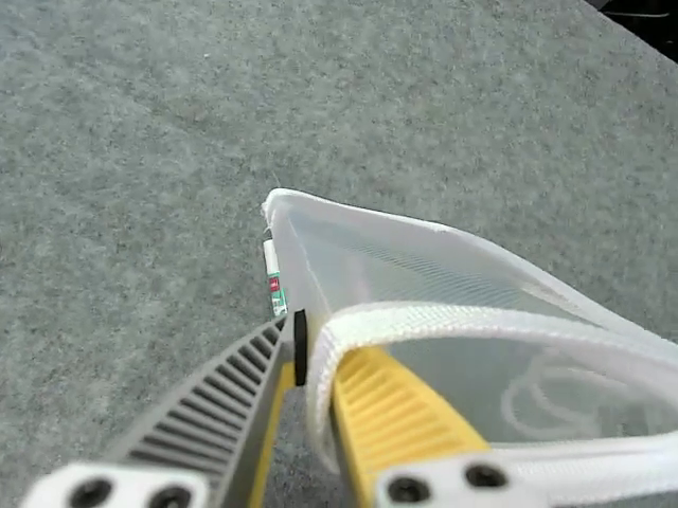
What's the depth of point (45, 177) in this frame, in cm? 29.5
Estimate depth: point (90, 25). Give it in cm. 32.1
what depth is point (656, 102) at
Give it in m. 0.441
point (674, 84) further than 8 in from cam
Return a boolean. true
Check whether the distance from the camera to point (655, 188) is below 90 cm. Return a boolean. true
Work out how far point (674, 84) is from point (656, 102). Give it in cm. 3.5
